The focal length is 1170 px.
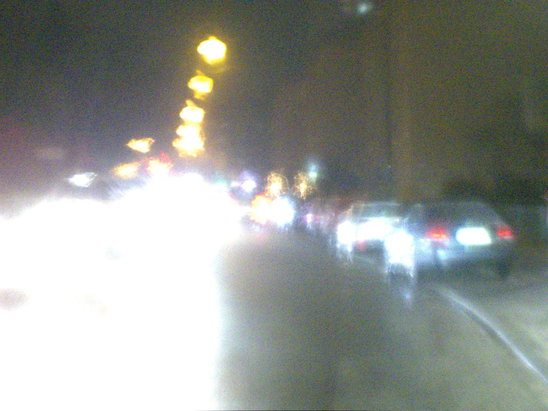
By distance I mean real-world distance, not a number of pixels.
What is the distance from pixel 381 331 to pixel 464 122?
55302 mm

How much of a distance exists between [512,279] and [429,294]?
153 cm

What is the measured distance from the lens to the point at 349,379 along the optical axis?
9.72 m

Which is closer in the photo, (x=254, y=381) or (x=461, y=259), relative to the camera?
(x=254, y=381)

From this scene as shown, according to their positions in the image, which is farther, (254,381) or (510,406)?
(254,381)

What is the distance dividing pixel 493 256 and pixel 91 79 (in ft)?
107

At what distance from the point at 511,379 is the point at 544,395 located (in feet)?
2.81

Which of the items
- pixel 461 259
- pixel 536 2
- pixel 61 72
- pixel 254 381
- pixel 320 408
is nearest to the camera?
pixel 320 408

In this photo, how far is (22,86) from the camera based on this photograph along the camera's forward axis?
5005 cm

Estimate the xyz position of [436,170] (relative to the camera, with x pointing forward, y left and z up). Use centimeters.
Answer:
(6799, -941, 200)

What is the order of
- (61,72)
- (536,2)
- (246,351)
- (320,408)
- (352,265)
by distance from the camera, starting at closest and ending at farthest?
1. (320,408)
2. (246,351)
3. (352,265)
4. (61,72)
5. (536,2)

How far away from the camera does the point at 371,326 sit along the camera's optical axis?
1429cm

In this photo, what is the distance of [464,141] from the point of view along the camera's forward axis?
223 feet

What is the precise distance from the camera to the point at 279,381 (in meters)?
9.68

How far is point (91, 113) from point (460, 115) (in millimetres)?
25772

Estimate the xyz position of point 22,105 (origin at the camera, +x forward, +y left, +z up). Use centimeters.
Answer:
(5027, 1075, 425)

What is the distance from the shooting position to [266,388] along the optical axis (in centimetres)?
932

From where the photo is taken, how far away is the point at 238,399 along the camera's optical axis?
8723 millimetres

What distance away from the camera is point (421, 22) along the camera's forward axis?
68.0 meters

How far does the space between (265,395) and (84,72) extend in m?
43.0

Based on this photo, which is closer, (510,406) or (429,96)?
(510,406)

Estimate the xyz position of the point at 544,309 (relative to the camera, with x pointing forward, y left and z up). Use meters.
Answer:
(17.02, -3.94, -1.50)

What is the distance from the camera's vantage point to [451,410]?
27.3 feet
